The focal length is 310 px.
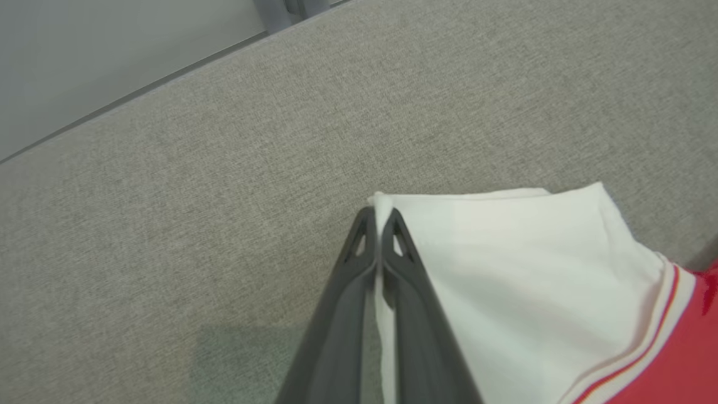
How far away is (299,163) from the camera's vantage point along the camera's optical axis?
6.12 inches

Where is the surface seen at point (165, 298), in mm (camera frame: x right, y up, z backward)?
(-89, -44, -141)

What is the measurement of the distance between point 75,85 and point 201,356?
485 millimetres

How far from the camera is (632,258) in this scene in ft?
0.425

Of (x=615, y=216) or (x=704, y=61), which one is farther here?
(x=704, y=61)

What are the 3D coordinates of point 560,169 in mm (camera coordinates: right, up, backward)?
(102, 17, -150)

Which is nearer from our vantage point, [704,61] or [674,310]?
[674,310]

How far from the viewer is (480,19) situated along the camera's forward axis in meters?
0.179

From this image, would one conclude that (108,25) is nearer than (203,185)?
No

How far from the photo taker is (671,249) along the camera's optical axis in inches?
5.53

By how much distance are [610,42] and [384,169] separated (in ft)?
0.517

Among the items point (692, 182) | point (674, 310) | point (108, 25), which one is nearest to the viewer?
point (674, 310)

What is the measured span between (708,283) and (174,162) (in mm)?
266

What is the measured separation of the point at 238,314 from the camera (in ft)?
0.455

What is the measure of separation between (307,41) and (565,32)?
6.03 inches

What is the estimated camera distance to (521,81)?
16.4 centimetres

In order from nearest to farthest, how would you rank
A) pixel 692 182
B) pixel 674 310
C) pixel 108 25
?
1. pixel 674 310
2. pixel 692 182
3. pixel 108 25

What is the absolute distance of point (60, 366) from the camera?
0.447 ft

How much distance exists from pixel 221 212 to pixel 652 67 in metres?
0.251

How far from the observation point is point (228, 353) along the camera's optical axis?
0.443 feet

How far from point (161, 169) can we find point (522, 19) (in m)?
0.221

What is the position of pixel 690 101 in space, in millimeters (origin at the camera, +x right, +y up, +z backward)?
(187, 57, -158)

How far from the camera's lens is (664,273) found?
0.423 ft
